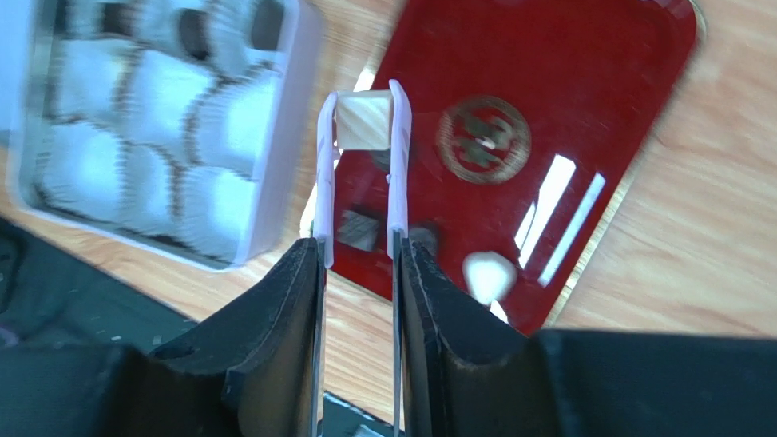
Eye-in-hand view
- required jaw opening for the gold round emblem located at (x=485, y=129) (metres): 0.06
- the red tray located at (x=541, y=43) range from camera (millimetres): 316
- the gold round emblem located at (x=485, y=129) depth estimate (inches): 13
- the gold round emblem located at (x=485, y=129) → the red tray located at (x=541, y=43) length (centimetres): 6
